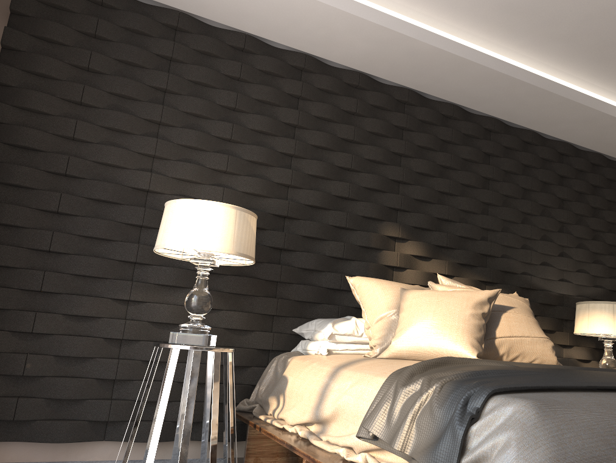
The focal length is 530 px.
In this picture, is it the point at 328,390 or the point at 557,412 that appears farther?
the point at 328,390

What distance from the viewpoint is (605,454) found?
3.89ft

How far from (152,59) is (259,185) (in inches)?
36.4

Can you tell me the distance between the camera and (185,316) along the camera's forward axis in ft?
9.88

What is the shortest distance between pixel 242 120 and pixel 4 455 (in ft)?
6.87

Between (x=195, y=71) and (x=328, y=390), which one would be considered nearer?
(x=328, y=390)

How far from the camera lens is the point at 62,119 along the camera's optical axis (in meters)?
2.93

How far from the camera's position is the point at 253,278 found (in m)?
3.16

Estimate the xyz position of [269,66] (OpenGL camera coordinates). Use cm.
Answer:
(-24, 103, -340)

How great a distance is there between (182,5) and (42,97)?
93 cm

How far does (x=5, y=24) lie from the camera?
2.97 meters

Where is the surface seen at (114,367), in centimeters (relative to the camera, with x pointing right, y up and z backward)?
(-97, -68, -283)

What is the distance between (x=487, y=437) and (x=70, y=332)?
2.20m

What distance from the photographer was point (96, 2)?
3.10 m

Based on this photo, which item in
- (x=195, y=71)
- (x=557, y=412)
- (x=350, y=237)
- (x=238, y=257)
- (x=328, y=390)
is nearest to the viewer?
(x=557, y=412)

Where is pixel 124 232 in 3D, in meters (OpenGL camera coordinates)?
(-0.96, 0.00, -2.97)

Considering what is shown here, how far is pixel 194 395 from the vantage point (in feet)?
7.54

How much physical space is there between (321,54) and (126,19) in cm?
117

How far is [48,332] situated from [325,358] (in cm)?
135

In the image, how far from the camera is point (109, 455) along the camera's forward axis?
9.34 ft

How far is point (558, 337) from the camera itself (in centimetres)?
400

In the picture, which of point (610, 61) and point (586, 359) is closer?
point (610, 61)

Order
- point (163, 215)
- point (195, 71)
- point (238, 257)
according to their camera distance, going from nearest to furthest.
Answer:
point (163, 215) → point (238, 257) → point (195, 71)
